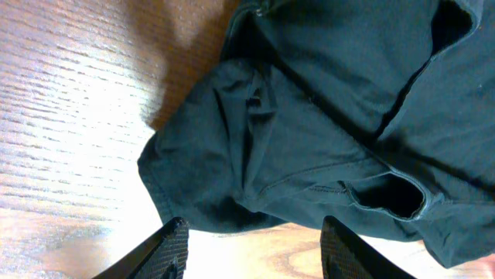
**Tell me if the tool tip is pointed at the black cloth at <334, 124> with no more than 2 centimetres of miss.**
no

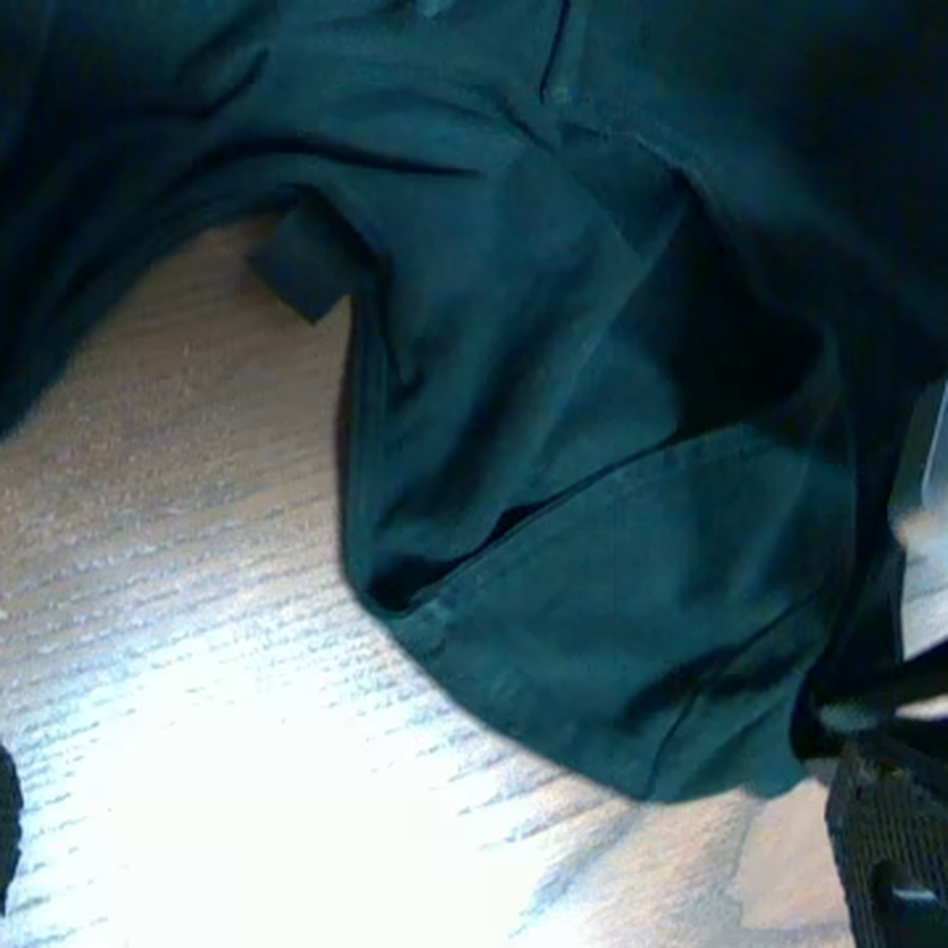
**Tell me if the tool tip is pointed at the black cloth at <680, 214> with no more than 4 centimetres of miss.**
no

